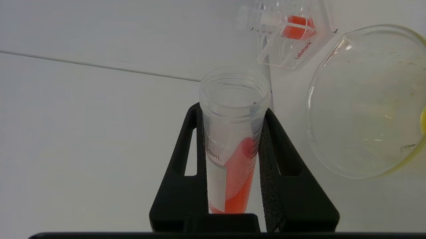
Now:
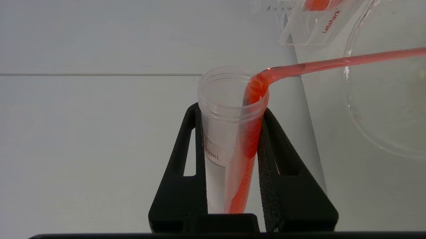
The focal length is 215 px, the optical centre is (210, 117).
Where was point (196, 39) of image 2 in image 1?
[180, 43]
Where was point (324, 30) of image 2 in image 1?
[296, 56]
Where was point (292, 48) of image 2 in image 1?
[267, 66]
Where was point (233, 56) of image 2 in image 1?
[213, 65]
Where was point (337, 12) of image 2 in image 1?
[309, 43]
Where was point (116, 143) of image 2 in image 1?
[84, 135]
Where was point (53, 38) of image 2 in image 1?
[25, 15]
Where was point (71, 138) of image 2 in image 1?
[32, 124]
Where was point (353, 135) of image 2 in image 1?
[310, 152]
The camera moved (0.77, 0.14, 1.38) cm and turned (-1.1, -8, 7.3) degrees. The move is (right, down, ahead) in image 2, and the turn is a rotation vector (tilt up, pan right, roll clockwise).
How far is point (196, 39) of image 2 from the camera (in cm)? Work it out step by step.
In image 1: (180, 43)
Lens distortion: small
With the camera's turn undone = (180, 43) rotated by (1.1, 8, -7.3) degrees = (201, 42)
Shift in x = 201 - 196 = 5 px, too small to triangulate
Depth: about 44.9 cm
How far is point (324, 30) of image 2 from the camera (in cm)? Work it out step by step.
In image 1: (296, 56)
Lens distortion: small
With the camera's turn undone = (296, 56) rotated by (1.1, 8, -7.3) degrees = (324, 34)
Shift in y = 34 - 30 = 4 px, too small to triangulate
Depth: about 29.0 cm
